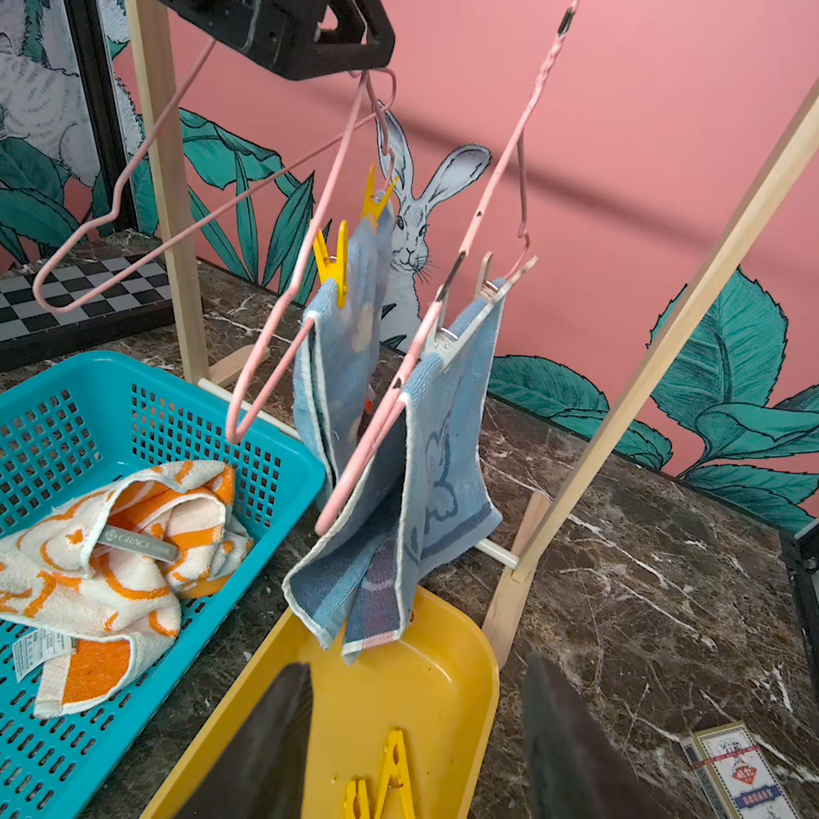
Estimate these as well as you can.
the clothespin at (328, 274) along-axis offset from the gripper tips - 249 mm.
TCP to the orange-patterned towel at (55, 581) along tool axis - 199 mm.
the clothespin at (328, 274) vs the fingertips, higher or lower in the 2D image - Higher.
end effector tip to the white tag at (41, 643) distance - 377 mm.
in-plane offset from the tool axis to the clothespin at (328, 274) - 57 mm to the left, then 33 mm up.
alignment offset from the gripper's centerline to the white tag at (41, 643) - 273 mm to the left, then 198 mm down.
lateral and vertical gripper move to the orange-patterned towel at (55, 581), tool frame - 276 mm to the left, then 172 mm down.
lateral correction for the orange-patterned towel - Left.
